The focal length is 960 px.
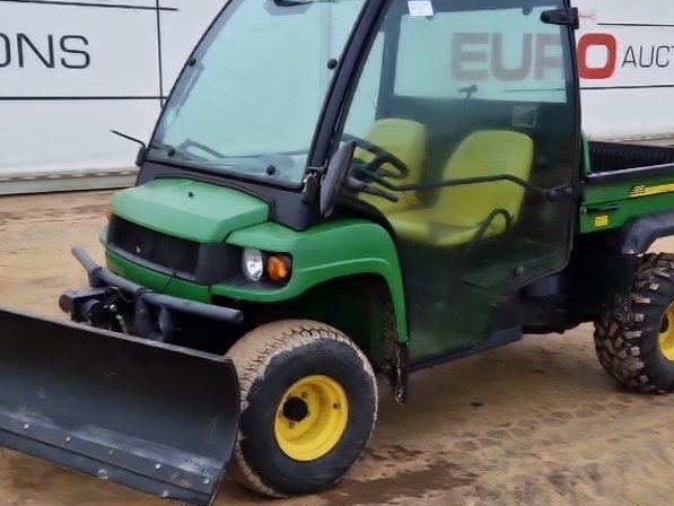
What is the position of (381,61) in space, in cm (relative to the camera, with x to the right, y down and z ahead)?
(16, -68, 344)

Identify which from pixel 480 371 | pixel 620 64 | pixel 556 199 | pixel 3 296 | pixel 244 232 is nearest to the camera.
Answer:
pixel 244 232

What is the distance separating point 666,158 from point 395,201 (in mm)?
2116

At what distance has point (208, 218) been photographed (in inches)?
129

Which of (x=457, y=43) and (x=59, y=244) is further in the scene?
(x=59, y=244)

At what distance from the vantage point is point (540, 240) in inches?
158

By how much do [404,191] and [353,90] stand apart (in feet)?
1.39

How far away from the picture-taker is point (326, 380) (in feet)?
10.8

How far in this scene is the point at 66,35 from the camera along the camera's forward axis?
995 centimetres

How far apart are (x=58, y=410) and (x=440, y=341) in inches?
57.3

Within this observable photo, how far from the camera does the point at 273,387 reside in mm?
3114

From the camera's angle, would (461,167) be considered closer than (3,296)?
Yes

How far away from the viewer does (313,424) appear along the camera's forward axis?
3396mm

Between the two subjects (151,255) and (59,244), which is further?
(59,244)

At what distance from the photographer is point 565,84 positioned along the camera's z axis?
4005 millimetres

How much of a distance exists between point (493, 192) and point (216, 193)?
1097 mm

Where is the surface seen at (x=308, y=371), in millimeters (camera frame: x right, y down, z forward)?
(-94, 394, 3196)

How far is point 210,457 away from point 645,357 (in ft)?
7.40

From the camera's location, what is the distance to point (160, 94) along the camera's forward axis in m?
10.8

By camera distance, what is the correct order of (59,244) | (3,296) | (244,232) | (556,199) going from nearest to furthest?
1. (244,232)
2. (556,199)
3. (3,296)
4. (59,244)

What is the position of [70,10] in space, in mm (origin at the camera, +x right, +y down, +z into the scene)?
(-2768, -2514, 9977)

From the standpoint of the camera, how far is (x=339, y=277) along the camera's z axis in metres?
3.33

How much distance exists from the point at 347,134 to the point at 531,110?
93 cm
